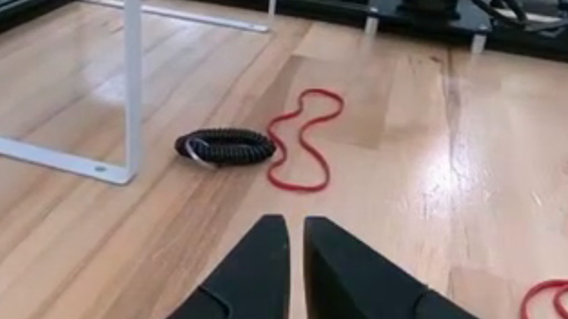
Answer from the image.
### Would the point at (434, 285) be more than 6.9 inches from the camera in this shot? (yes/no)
Yes

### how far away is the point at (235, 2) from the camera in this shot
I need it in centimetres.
Approximately 65 centimetres

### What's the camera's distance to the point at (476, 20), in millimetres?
Approximately 606 millimetres

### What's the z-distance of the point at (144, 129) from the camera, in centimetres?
Approximately 38 centimetres

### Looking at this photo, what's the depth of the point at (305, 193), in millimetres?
Approximately 336 millimetres

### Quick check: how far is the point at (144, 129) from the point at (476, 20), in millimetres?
Approximately 384 millimetres

